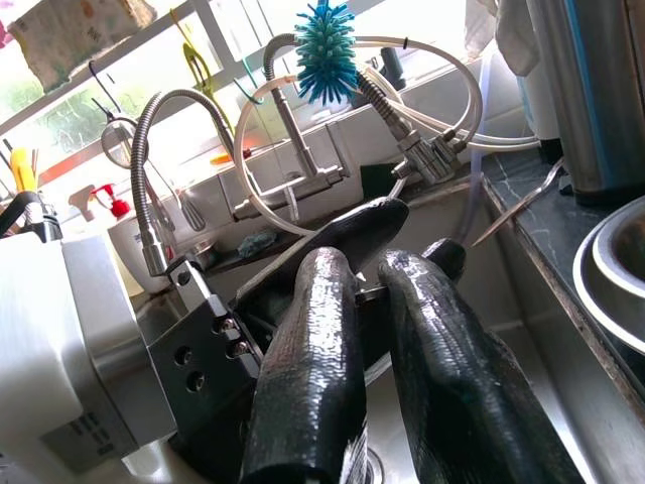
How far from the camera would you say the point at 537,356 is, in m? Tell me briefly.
Approximately 0.486 m.

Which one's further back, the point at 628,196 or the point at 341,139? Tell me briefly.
That's the point at 341,139.

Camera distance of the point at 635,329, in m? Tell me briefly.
0.191 m.

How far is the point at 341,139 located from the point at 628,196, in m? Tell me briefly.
Around 0.355 m, point to point.

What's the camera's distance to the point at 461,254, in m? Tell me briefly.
0.130 m.

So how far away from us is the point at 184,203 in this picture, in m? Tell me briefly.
Close to 0.693 m.

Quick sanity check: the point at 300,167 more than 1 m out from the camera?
Nope.

